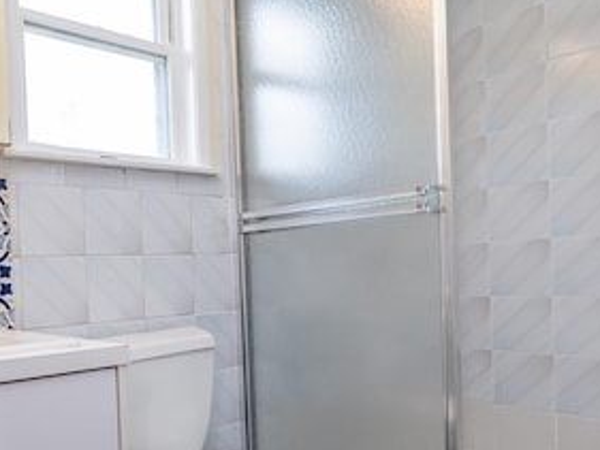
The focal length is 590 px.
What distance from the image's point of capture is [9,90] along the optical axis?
1.58 meters

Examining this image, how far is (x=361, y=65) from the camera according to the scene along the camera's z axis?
194cm

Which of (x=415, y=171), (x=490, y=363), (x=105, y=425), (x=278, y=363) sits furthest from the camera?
(x=490, y=363)

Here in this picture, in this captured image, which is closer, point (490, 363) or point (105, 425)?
point (105, 425)

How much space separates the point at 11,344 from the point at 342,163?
1157 millimetres

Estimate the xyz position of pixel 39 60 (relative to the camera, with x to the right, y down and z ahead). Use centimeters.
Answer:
(-83, -52, 182)

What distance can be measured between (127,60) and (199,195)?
542 mm

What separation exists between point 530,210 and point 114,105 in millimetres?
1588

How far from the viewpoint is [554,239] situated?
7.95 feet

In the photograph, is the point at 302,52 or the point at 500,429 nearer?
the point at 302,52

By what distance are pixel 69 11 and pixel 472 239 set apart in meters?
1.76

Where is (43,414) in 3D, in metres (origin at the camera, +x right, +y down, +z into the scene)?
(-0.48, 0.36, 1.01)

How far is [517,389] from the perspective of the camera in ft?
8.08

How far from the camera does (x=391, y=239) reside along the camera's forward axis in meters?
1.85

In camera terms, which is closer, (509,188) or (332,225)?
(332,225)

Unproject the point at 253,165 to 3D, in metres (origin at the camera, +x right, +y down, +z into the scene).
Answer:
(-0.19, -0.21, 2.21)

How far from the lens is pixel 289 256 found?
2104mm

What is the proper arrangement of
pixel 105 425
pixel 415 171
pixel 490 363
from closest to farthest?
pixel 105 425 → pixel 415 171 → pixel 490 363

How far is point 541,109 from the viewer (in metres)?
2.49

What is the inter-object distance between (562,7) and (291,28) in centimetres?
100

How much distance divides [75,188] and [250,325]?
846 millimetres

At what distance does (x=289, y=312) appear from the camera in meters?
2.10

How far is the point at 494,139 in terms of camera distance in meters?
2.59
